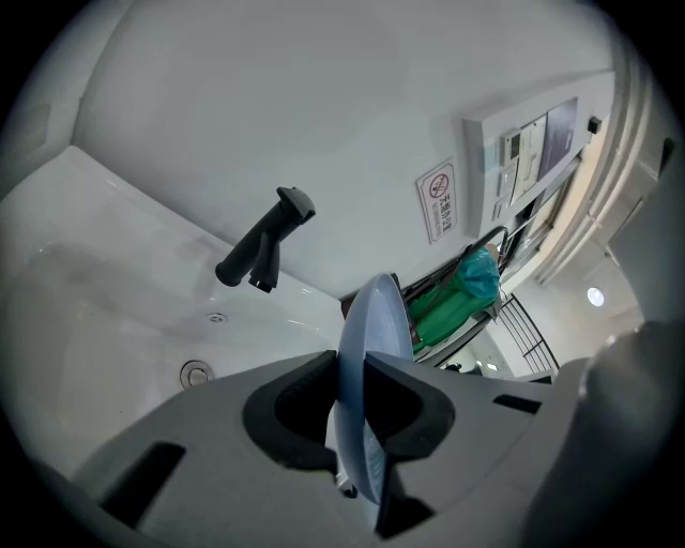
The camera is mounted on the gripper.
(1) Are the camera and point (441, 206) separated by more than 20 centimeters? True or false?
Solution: True
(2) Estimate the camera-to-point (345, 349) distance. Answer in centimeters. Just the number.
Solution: 9.8
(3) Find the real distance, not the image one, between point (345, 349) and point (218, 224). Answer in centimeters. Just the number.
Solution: 30.7
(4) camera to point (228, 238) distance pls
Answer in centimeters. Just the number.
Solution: 27.6
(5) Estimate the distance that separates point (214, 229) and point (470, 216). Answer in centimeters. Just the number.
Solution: 70.9
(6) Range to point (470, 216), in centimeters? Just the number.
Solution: 44.8
